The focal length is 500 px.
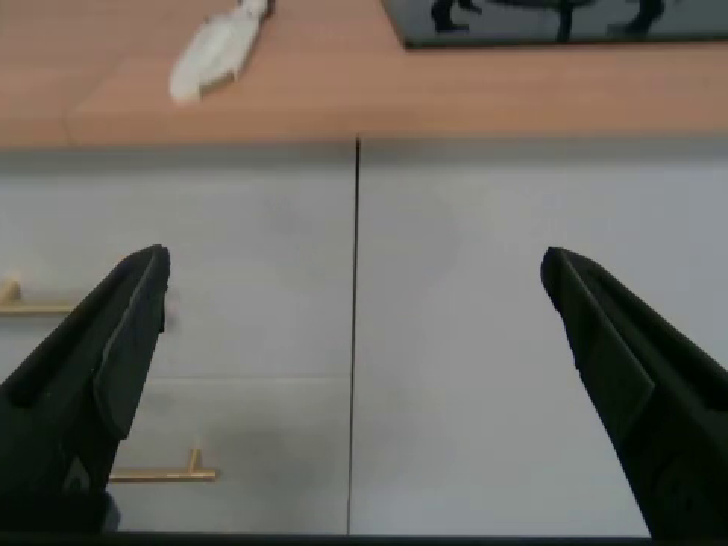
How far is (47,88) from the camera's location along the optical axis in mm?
284

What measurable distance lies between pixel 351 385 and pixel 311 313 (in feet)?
0.367

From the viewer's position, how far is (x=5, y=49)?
0.333 meters

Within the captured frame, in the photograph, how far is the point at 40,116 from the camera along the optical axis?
257 millimetres

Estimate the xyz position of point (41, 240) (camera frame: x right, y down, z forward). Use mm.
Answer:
(-216, -22, 314)

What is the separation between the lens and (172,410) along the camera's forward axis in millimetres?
471

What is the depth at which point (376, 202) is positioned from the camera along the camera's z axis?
324mm

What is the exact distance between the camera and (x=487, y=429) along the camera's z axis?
553mm

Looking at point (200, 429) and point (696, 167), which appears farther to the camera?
point (200, 429)

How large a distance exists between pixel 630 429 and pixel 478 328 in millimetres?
335

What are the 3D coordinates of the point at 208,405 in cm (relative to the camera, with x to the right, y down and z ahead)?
(-15.1, 12.8, 46.9)

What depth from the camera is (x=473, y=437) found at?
1.845ft

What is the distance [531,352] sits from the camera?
45.6 cm

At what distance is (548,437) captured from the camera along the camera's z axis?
0.576 m

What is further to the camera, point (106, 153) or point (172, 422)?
point (172, 422)

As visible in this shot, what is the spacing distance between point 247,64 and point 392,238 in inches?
5.84

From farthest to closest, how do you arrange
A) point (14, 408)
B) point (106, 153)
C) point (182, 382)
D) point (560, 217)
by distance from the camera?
point (182, 382) > point (560, 217) > point (106, 153) > point (14, 408)

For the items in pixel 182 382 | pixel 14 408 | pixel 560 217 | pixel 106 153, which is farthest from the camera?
pixel 182 382

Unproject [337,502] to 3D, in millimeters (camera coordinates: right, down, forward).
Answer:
(-38, 308, 665)

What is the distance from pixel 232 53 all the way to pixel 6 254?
0.672 feet

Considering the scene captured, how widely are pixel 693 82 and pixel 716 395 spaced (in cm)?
29.6

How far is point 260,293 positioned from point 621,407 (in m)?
0.302

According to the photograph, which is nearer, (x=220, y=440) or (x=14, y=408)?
(x=14, y=408)
